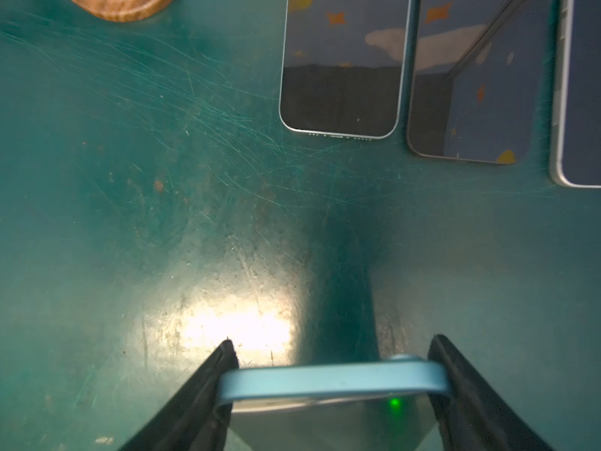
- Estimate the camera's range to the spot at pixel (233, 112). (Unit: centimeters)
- Somewhere near 16 centimeters.
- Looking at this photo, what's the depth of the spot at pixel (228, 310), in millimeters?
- That's 171 millimeters.
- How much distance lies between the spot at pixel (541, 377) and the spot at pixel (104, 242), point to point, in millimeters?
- That's roughly 286 millimeters.
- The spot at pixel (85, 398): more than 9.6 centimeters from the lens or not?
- Yep
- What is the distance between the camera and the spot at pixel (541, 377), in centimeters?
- It's roughly 15 centimeters from the lens.
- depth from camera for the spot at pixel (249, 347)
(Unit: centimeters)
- The depth is 17 centimeters.
